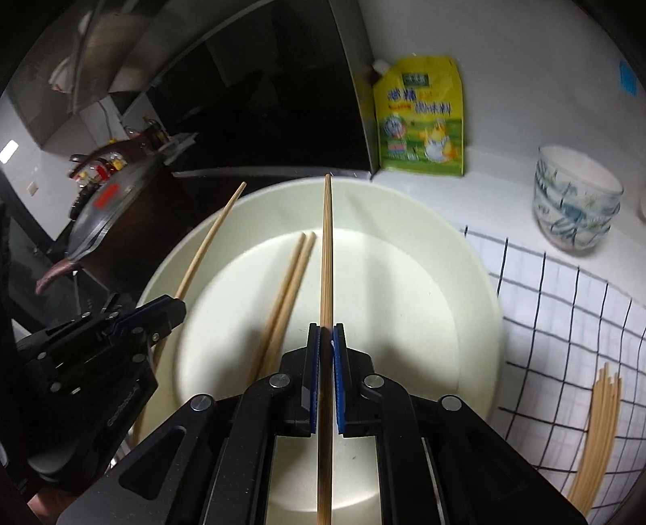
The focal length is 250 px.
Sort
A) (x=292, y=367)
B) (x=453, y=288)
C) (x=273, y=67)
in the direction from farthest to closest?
(x=273, y=67) → (x=453, y=288) → (x=292, y=367)

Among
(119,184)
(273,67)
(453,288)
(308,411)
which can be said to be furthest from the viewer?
(273,67)

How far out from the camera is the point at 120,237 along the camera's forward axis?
7.70 inches

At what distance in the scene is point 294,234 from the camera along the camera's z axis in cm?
26.6

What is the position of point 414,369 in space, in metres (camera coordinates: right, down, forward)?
(0.064, 0.067, 0.160)

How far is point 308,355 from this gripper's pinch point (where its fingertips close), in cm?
3.5

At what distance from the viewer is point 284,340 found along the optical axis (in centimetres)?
19.9

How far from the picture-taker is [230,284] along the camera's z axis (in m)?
0.252

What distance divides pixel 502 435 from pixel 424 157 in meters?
0.339

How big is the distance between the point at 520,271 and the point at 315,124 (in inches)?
12.43

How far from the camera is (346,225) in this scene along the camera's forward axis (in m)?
0.246

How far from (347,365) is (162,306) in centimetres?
12.5

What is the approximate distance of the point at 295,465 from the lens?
0.452 ft

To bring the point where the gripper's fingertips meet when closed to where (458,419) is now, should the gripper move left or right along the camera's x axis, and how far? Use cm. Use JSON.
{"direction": "right", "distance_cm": 3.9}

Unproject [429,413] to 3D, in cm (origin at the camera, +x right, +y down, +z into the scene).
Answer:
(3.4, 4.5, 6.7)

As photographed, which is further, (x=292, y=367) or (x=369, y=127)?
(x=369, y=127)

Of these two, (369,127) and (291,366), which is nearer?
(291,366)

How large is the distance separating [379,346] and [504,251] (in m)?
0.161

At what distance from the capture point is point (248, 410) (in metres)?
0.063

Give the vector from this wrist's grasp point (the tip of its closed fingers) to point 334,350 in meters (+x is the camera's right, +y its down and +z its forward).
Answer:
(0.003, -0.005, -0.028)

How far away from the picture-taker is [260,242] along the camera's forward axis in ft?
0.893

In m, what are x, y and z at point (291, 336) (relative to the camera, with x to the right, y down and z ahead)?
(-0.027, 0.050, 0.201)

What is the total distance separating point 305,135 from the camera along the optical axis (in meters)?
0.332

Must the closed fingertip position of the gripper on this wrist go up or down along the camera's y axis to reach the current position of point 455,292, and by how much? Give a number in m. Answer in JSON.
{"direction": "up", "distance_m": 0.024}

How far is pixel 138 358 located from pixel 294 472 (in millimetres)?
129

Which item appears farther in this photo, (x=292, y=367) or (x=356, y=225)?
(x=356, y=225)

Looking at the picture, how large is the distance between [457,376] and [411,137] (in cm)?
30.2
